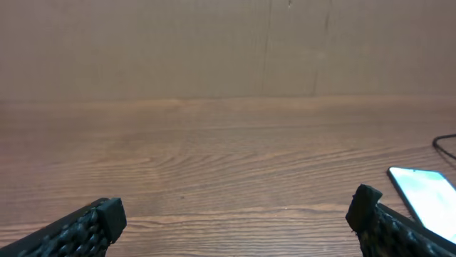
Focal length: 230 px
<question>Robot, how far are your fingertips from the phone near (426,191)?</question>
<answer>~35.8 cm</answer>
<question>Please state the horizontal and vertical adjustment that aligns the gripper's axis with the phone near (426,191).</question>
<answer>27.5 cm right, 14.5 cm down</answer>
